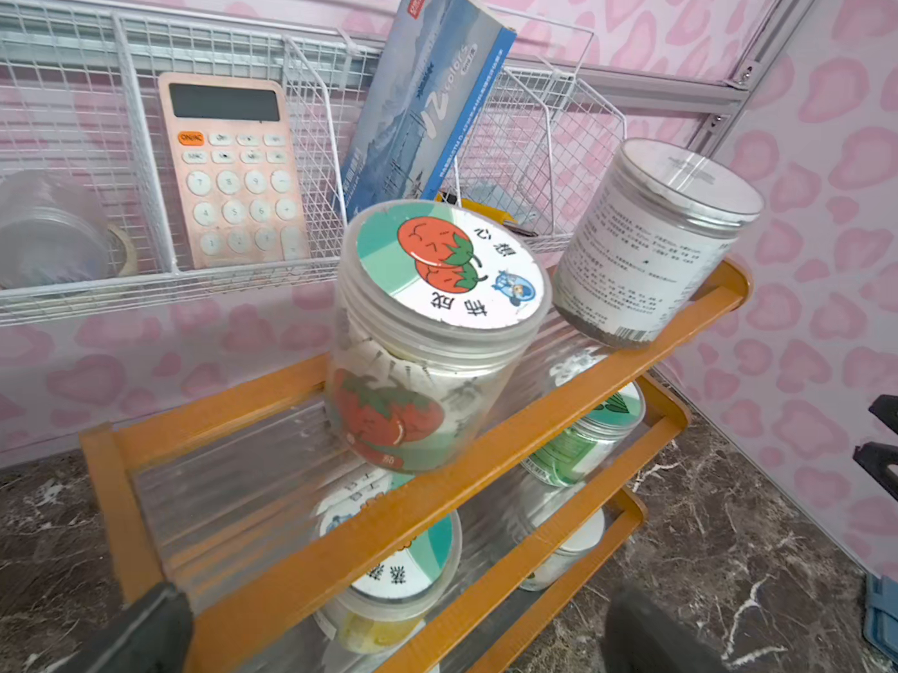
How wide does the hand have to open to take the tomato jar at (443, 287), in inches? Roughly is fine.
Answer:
3 inches.
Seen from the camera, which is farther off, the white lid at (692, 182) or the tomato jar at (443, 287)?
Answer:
The white lid.
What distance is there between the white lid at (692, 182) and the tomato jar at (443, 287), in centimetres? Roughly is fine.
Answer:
19 centimetres.
